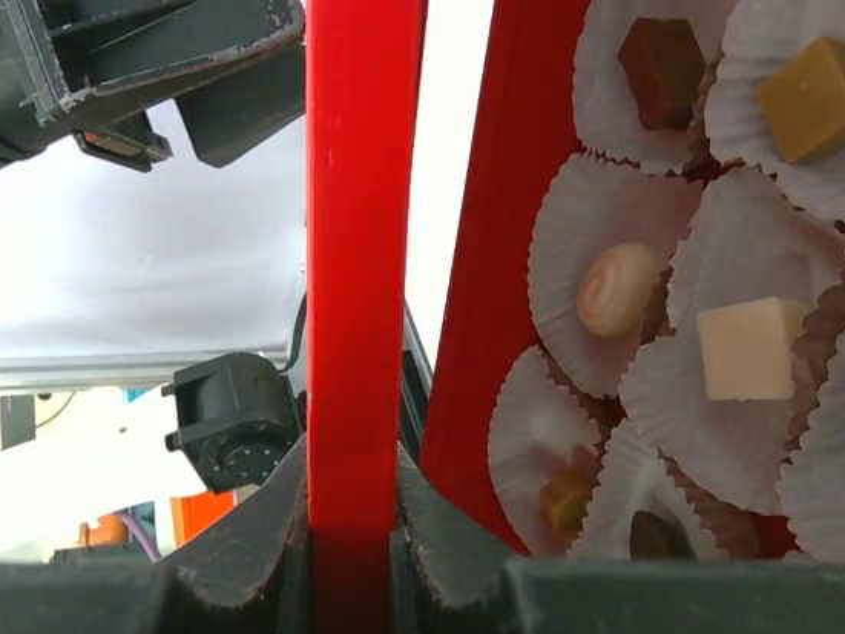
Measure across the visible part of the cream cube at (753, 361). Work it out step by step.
Physical size ~ 3.1 cm
Endpoints: (753, 301), (753, 399)
Apparent size = 399 - 301 = 98 px
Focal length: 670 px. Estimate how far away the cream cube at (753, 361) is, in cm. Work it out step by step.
Distance = focal length * physical size / apparent size = 670 * 3.1 / 98 = 21.2 cm
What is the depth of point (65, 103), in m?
0.217
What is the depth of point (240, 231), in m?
0.699
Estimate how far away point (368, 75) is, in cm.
7.6
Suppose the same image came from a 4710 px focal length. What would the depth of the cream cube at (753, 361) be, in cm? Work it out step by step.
Distance = focal length * physical size / apparent size = 4710 * 3.1 / 98 = 149.0 cm
